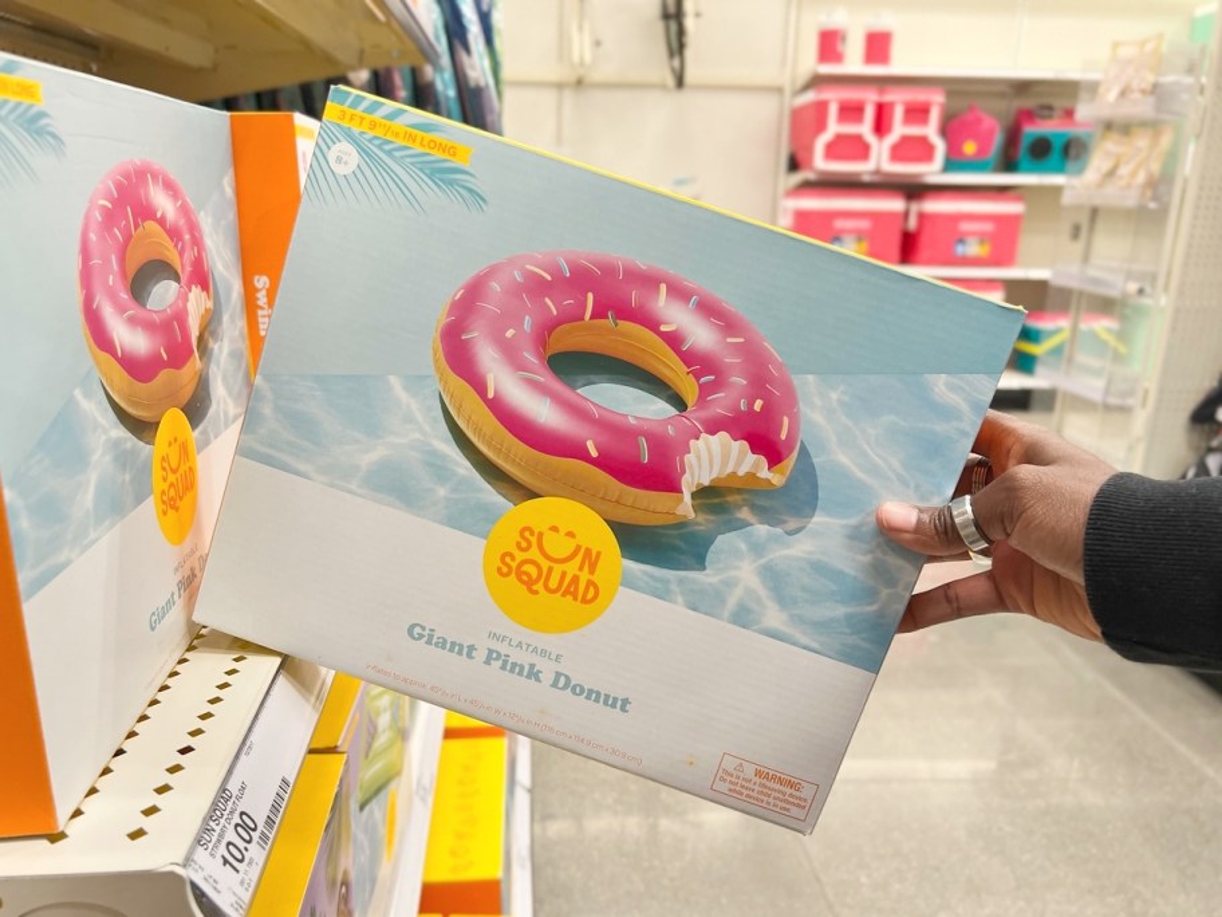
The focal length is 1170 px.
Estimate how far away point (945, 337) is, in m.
0.50
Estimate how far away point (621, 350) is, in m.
0.52
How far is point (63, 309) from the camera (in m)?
0.40
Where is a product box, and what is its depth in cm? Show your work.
Pixel: (618, 437)
Edge pixels: (269, 343), (919, 565)
Apparent size = √((919 - 269)² + (565 - 343)²) = 687 px
True size ≈ 29.0 cm
Distance from the camera = focal length × true size / apparent size = 1170 × 29.0 / 687 = 49.4 cm
